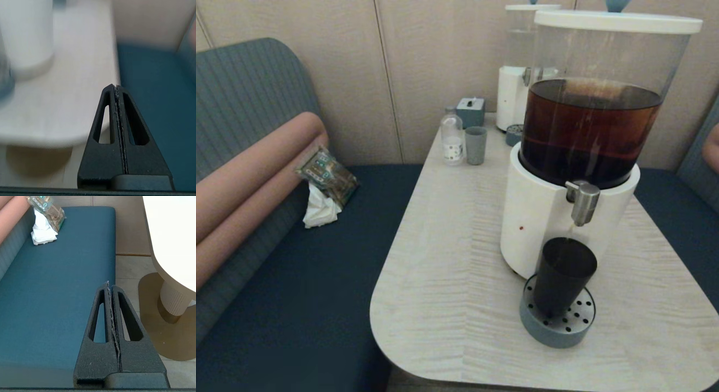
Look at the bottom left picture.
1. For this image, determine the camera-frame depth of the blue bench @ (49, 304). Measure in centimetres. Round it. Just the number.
66
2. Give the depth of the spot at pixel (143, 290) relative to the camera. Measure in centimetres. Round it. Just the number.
133
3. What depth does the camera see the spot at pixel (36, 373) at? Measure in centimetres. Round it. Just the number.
54
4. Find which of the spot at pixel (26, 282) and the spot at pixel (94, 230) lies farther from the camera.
spot at pixel (94, 230)
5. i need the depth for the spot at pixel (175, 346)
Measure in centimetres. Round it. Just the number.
103
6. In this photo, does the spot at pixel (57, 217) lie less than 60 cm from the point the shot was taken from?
no
